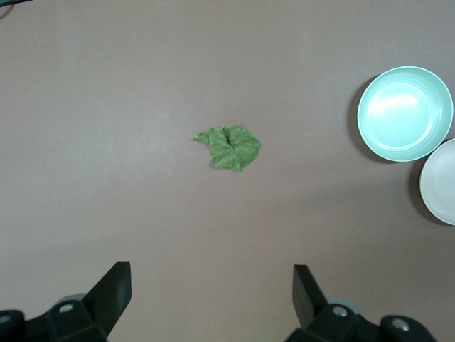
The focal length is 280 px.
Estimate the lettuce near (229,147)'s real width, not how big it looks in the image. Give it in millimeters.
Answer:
103 mm.
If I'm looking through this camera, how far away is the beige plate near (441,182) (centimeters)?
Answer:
60.5 cm.
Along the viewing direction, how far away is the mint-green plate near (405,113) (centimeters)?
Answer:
59.6 cm.
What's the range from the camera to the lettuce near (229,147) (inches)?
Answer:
23.9 in.
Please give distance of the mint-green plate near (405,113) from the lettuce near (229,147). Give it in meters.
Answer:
0.392 m.
